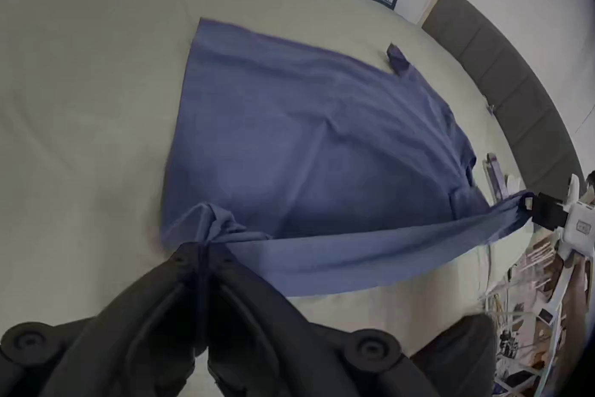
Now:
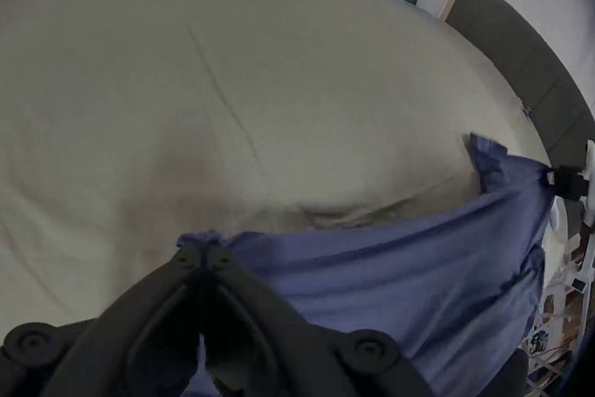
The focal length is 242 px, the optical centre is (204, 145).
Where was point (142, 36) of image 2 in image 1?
[143, 0]
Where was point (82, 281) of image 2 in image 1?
[81, 142]
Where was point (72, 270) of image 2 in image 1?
[74, 135]
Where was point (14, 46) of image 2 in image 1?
[33, 0]
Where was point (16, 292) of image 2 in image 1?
[22, 157]
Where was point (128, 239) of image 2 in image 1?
[121, 115]
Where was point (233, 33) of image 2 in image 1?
[215, 5]
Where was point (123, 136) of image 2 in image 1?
[125, 57]
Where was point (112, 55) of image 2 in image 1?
[119, 10]
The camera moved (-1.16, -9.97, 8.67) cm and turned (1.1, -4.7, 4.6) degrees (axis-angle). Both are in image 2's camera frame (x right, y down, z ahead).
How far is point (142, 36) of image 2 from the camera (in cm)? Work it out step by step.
In image 1: (143, 0)
Lens distortion: too large to triangulate
Depth by eye ≈ 34.9 cm
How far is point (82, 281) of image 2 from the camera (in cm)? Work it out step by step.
In image 1: (81, 142)
Lens distortion: too large to triangulate
Depth by eye ≈ 16.2 cm
